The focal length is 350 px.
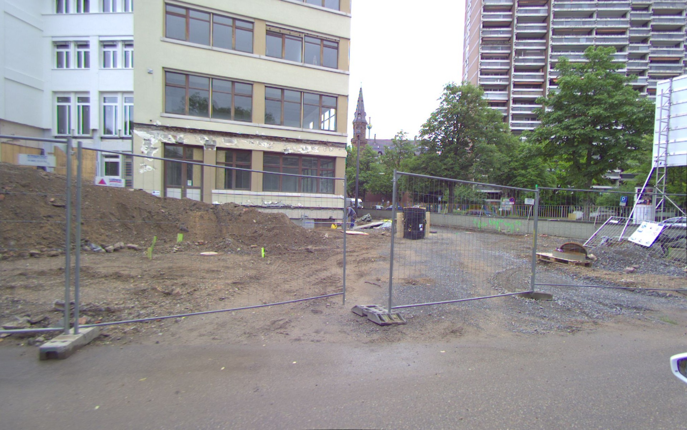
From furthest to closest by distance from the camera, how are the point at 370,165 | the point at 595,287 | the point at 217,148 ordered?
the point at 370,165, the point at 217,148, the point at 595,287

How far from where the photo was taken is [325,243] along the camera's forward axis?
12441mm

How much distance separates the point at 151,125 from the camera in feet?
67.6

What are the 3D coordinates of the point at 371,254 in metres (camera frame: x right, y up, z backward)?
(0.75, -1.04, -10.17)

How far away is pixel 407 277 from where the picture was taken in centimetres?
759

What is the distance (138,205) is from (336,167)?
15.1m

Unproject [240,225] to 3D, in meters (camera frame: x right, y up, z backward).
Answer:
(-3.73, -0.28, -12.49)

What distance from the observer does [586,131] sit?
19.9 metres

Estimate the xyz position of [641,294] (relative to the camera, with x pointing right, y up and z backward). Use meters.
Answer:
(5.67, -1.41, -6.77)

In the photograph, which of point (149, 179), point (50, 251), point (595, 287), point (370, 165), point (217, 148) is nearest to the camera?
point (595, 287)

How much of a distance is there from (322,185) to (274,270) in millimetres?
17860

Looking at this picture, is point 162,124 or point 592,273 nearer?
point 592,273

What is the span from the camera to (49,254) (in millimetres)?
7654

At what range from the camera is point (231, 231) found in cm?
1188

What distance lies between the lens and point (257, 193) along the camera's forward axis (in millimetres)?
23041

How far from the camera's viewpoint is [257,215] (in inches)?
518

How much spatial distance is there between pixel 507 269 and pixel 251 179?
17.7m

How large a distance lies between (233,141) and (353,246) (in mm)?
13713

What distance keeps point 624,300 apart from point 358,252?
6.51m

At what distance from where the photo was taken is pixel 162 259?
7942 mm

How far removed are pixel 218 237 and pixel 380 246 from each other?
5627mm

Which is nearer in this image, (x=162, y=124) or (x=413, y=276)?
(x=413, y=276)

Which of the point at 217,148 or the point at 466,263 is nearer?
the point at 466,263
